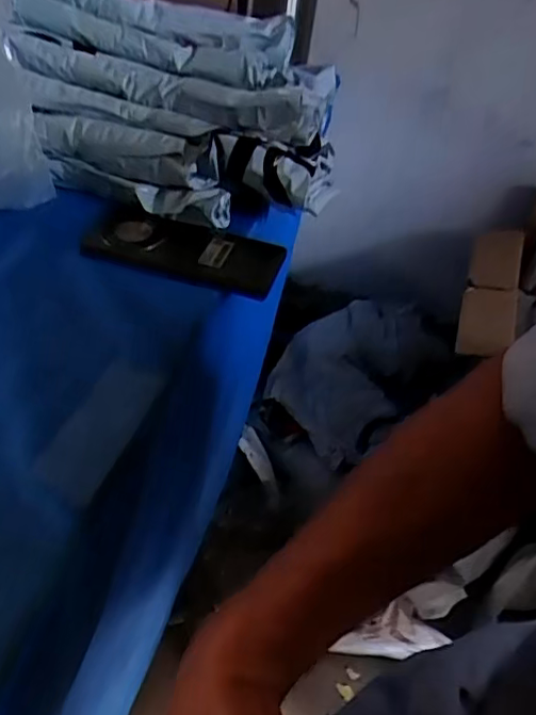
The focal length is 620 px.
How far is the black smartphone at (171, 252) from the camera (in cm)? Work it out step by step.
Opposite edges: (93, 227), (278, 275)
Physical size parallel to the image plane ≈ 16.1 cm
Size in the image = √((278 - 93)² + (275 - 227)²) = 191 px
Distance from the camera = focal length · physical size / size in the image = 620 · 16.1 / 191 = 52.3 cm
